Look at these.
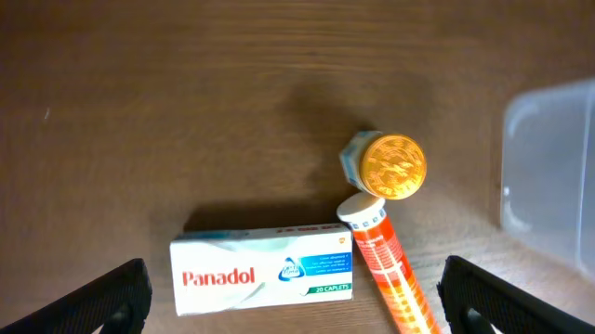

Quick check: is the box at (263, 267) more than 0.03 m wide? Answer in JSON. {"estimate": true}
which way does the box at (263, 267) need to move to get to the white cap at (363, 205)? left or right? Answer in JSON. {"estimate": "right"}
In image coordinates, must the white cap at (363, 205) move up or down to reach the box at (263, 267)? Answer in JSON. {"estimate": "down"}
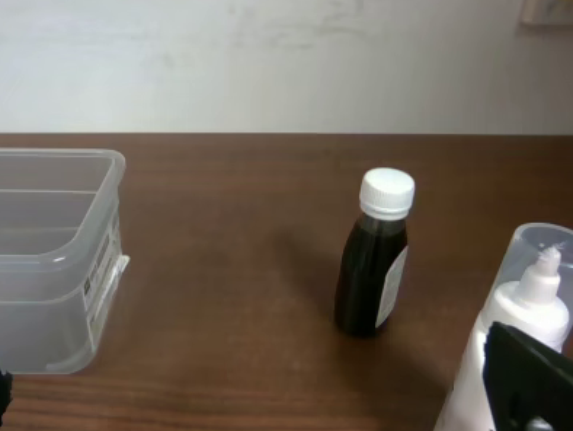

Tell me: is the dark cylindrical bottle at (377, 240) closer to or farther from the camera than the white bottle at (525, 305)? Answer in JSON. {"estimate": "farther"}
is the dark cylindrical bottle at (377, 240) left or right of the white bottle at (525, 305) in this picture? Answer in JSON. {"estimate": "left"}
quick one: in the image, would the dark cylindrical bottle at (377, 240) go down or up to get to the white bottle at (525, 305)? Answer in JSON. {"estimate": "down"}
